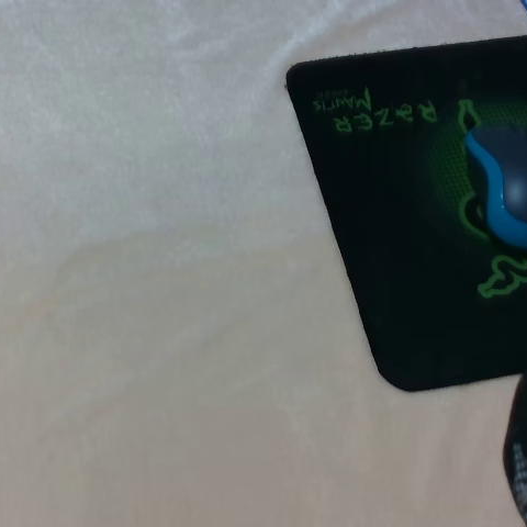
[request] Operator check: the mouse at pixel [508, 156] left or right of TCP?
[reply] right
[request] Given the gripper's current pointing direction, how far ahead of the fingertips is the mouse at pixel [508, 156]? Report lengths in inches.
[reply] 11.3
